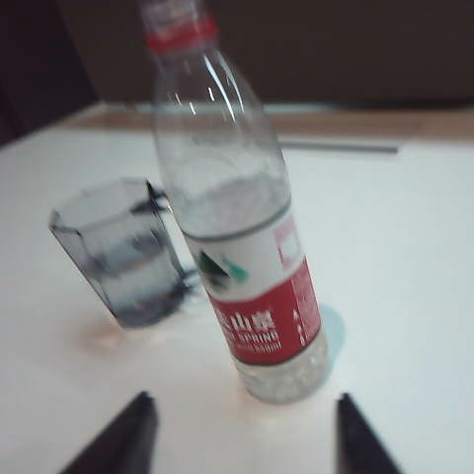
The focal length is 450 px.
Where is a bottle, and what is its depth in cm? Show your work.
Position in the image: (221, 163)
Endpoints: (173, 212), (287, 181)
Apparent size = sqrt((287 - 173)**2 + (212 - 181)**2) = 118 px
True size ~ 5.9 cm
Distance = focal length * true size / apparent size = 450 * 5.9 / 118 = 22.5 cm
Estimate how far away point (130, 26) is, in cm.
86.6
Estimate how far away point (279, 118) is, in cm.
77.6
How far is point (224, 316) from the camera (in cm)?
25.6
